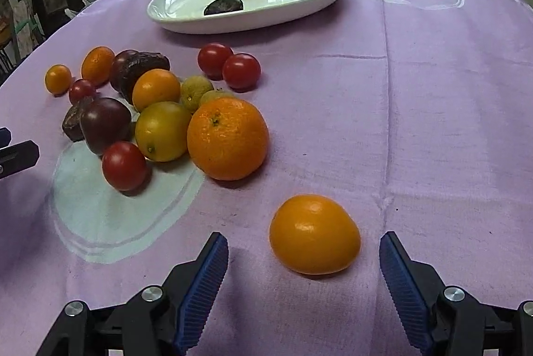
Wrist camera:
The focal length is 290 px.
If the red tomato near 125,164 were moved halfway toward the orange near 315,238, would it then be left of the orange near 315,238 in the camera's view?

yes

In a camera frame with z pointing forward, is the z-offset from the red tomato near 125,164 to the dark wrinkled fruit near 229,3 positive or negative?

positive

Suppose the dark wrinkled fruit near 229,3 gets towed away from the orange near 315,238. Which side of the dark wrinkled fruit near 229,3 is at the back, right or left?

right

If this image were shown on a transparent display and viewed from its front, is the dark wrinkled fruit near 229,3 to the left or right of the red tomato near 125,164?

right

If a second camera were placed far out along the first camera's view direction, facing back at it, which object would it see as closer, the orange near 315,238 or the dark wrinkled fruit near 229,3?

the dark wrinkled fruit

